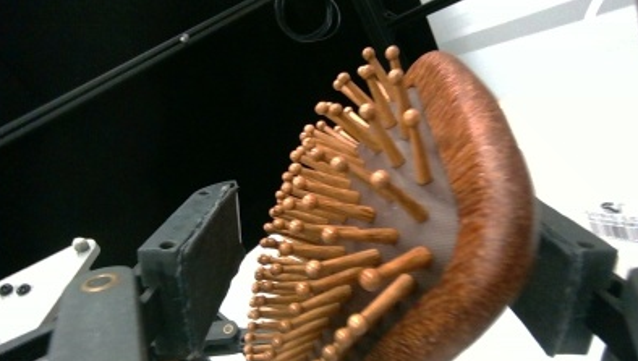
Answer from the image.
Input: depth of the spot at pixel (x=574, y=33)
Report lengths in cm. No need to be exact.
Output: Approximately 119cm
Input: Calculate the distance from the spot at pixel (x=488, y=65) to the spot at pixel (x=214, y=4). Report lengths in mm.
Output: Approximately 1121mm
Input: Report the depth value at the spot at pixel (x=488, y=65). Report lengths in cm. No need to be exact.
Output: Approximately 148cm
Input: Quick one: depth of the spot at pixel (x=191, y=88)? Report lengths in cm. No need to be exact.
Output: Approximately 121cm
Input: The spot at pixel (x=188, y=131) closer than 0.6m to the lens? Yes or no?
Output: No
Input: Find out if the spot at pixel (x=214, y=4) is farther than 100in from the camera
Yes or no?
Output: No
